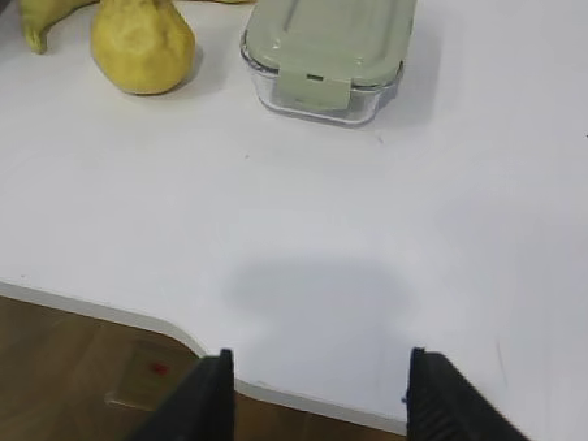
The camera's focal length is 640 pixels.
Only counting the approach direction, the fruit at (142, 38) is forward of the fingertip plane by 0.328 m.
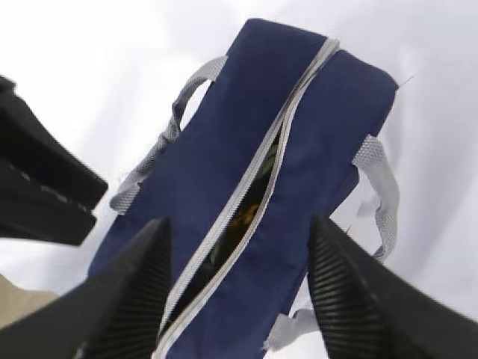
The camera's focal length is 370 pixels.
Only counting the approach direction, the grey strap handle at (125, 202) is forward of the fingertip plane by 0.113 m.
